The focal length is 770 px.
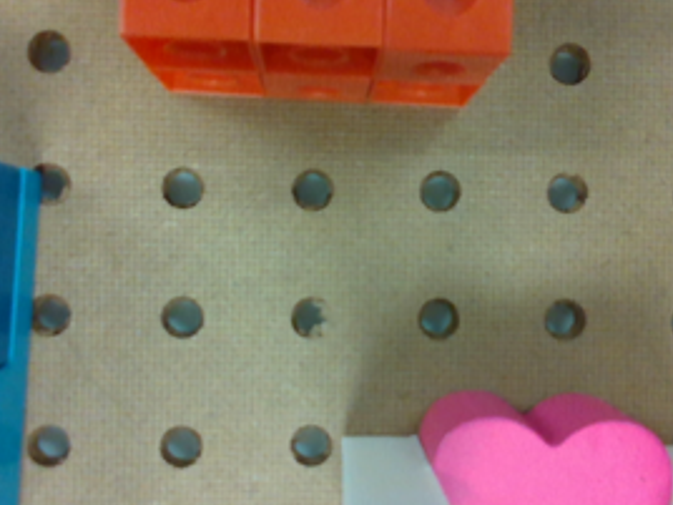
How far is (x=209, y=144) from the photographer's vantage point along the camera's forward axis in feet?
0.50

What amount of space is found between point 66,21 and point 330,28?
0.06m

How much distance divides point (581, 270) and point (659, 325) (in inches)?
0.76

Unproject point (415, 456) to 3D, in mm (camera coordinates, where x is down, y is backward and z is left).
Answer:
(37, -141, -15)

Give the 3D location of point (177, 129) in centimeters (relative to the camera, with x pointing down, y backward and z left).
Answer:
(-2.4, -15.2, 3.1)

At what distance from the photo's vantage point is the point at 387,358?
6.02 inches

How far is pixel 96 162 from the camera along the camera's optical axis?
151 millimetres

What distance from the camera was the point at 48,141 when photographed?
5.95 inches

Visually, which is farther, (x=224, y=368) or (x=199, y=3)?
(x=224, y=368)

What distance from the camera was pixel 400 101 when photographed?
0.15 meters

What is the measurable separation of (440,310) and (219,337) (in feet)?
0.15

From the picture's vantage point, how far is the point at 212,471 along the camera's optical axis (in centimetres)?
15.2

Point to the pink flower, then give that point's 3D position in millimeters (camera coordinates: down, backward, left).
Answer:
(553,488), at (39, -126, -36)

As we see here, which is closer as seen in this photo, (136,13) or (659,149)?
(136,13)

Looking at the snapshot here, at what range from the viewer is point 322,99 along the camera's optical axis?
5.95 inches

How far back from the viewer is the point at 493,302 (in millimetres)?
153

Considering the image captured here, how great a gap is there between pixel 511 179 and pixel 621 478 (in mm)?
59
